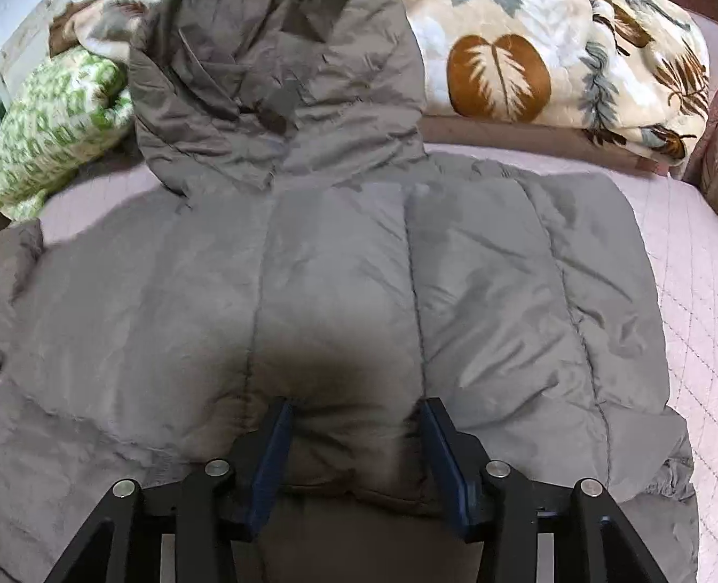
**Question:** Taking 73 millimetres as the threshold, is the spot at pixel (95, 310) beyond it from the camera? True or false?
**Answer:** true

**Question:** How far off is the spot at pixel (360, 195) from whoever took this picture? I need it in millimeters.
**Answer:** 179 millimetres

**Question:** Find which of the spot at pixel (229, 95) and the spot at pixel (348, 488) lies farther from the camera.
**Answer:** the spot at pixel (229, 95)

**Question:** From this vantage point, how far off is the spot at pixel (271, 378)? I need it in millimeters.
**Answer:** 117 millimetres

